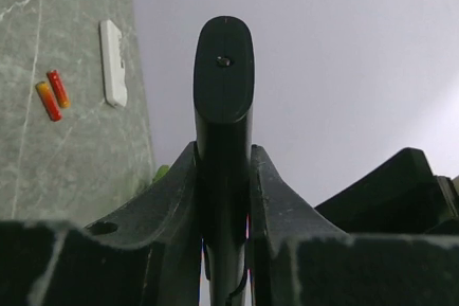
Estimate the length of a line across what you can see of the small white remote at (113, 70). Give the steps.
True size ≈ 13.5 cm
Endpoints: (108, 19), (117, 105)
Size in pixels = √((117 - 108)² + (105 - 19)²) = 86 px
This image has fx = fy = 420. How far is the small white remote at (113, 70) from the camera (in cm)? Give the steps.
Distance = focal length · true size / size in pixels = 420 · 13.5 / 86 = 65.9 cm
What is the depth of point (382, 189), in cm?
19.7
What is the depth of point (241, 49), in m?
0.100
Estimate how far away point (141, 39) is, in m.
0.885
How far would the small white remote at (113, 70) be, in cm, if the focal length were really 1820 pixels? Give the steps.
Distance = focal length · true size / size in pixels = 1820 · 13.5 / 86 = 285.7 cm
